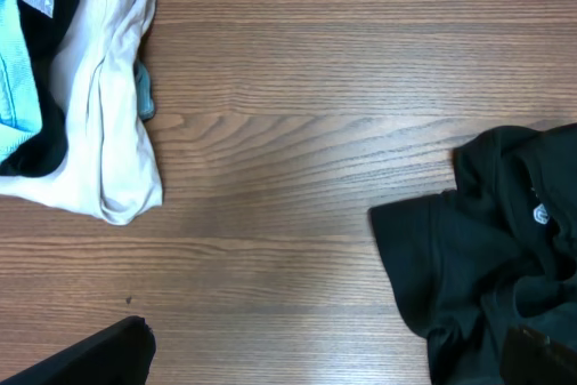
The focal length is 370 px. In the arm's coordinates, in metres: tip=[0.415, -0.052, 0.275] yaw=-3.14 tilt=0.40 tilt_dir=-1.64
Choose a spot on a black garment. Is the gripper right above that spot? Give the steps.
Black garment: pixel (547, 247)
Spot straight below the gripper: (317, 223)
Gap right in the image ≈ 0.225 m
Gap up in the image ≈ -0.019 m
Image right, in the arm's axes = (cos(yaw), sin(yaw)) = (cos(-3.14), sin(-3.14)) = (-1.000, -0.002)
Image up, in the arm's axes = (-sin(yaw), cos(yaw)) = (0.002, -1.000)
Move = gap right · image right + gap up · image up = 0.225 · (-1.000, -0.002) + (-0.019) · (0.002, -1.000) = (-0.225, 0.019) m
Goal = tip + move = (0.415, -0.052) + (-0.225, 0.019) = (0.190, -0.033) m
Length of the move = √((-0.225)² + 0.019²) = 0.226 m
Lined up (within 0.02 m)? 0.226 ≥ 0.02, so no
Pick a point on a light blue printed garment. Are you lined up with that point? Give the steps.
Light blue printed garment: pixel (0, 104)
Spot straight below the gripper: (317, 223)
Gap right in the image ≈ -0.213 m
Gap up in the image ≈ 0.091 m
Image right, in the arm's axes = (cos(yaw), sin(yaw)) = (cos(-3.14), sin(-3.14)) = (-1.000, -0.002)
Image up, in the arm's axes = (-sin(yaw), cos(yaw)) = (0.002, -1.000)
Move = gap right · image right + gap up · image up = -0.213 · (-1.000, -0.002) + 0.091 · (0.002, -1.000) = (0.213, -0.091) m
Goal = tip + move = (0.415, -0.052) + (0.213, -0.091) = (0.628, -0.143) m
Length of the move = √(0.213² + (-0.091)²) = 0.232 m
Lined up (within 0.02 m)? 0.232 ≥ 0.02, so no
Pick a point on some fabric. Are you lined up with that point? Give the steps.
Fabric: pixel (145, 102)
Spot straight below the gripper: (317, 223)
Gap right in the image ≈ -0.160 m
Gap up in the image ≈ 0.114 m
Image right, in the arm's axes = (cos(yaw), sin(yaw)) = (cos(-3.14), sin(-3.14)) = (-1.000, -0.002)
Image up, in the arm's axes = (-sin(yaw), cos(yaw)) = (0.002, -1.000)
Move = gap right · image right + gap up · image up = -0.160 · (-1.000, -0.002) + 0.114 · (0.002, -1.000) = (0.160, -0.114) m
Goal = tip + move = (0.415, -0.052) + (0.160, -0.114) = (0.575, -0.166) m
Length of the move = √(0.160² + (-0.114)²) = 0.196 m
Lined up (within 0.02 m)? 0.196 ≥ 0.02, so no
